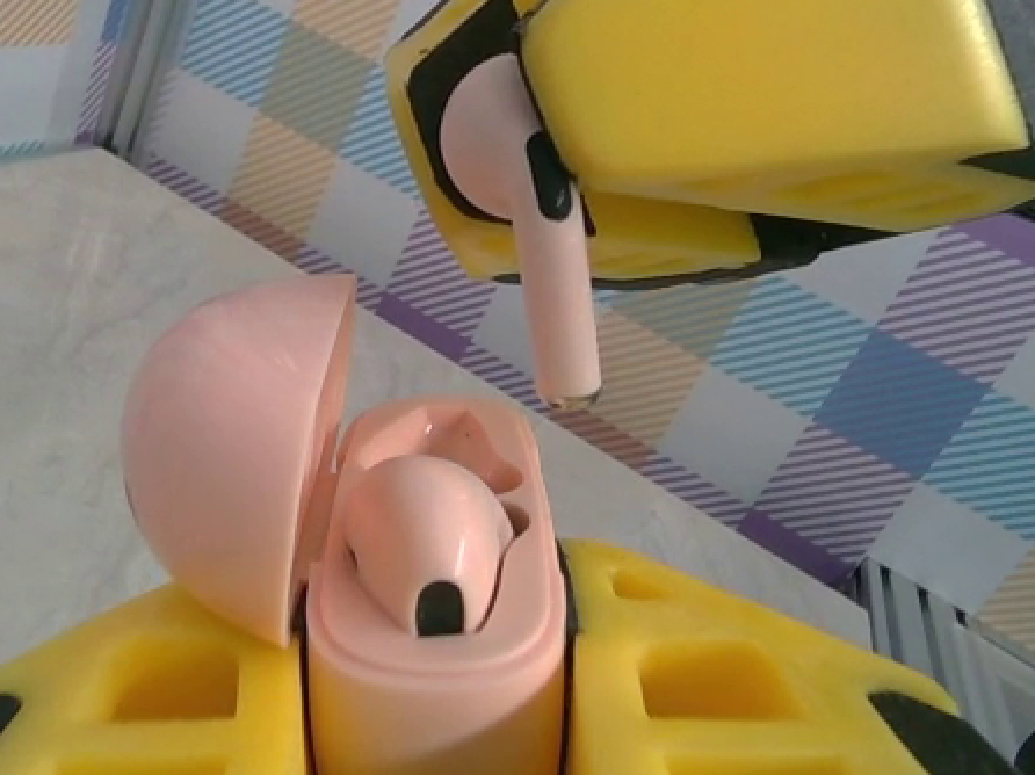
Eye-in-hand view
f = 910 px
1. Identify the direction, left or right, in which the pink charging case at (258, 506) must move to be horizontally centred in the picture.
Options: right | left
right
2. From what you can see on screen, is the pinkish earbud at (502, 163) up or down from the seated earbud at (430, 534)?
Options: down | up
up
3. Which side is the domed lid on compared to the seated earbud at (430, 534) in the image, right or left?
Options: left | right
left
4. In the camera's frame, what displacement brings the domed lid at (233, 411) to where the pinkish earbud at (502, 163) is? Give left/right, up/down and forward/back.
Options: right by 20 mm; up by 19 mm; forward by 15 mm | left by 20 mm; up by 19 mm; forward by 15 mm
right by 20 mm; up by 19 mm; forward by 15 mm
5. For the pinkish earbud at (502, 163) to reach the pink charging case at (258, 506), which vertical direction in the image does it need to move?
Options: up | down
down
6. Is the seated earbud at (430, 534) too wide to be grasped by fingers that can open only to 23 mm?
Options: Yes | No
No
